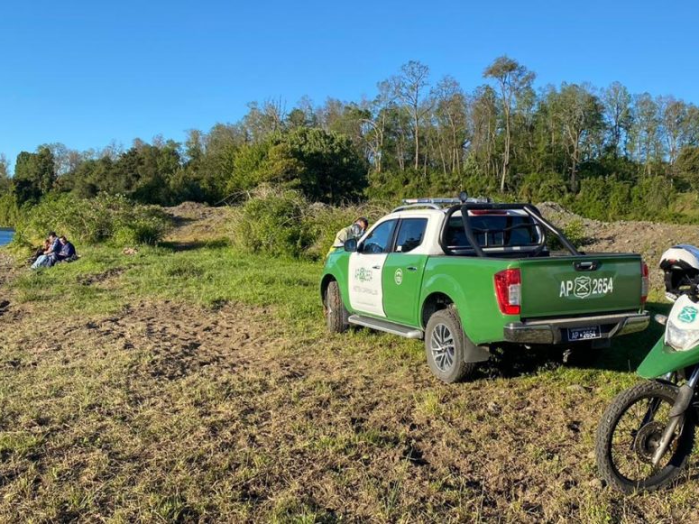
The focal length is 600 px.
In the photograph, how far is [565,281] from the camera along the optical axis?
5.09 metres

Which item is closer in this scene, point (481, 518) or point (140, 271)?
point (481, 518)

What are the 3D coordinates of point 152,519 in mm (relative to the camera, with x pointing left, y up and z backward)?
(1059, -1393, -3280)

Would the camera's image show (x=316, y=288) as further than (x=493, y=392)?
Yes

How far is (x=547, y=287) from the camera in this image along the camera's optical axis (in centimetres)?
503

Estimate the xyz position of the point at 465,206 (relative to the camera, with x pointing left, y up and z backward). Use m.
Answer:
(-1.25, 0.59, -6.40)

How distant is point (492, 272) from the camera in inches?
199

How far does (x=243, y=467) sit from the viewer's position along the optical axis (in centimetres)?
391

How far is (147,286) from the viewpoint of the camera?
12331mm

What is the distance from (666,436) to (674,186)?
54.0 meters

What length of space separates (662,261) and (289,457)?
2.82 metres

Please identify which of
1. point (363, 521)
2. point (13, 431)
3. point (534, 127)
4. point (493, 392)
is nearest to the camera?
point (363, 521)

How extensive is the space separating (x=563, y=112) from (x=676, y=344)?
60.9 metres

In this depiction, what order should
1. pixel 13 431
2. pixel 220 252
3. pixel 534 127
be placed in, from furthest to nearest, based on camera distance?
pixel 534 127
pixel 220 252
pixel 13 431

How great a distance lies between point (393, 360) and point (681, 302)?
3.62m

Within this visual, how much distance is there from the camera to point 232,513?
132 inches

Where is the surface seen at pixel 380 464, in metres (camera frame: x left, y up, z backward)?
(-0.21, -1.35, -3.99)

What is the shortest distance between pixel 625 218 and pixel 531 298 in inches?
1756

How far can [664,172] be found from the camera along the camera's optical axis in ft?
178

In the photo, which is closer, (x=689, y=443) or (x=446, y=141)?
(x=689, y=443)

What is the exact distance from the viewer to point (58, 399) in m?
5.22

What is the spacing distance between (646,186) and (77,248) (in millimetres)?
44408

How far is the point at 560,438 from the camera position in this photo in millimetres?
4424
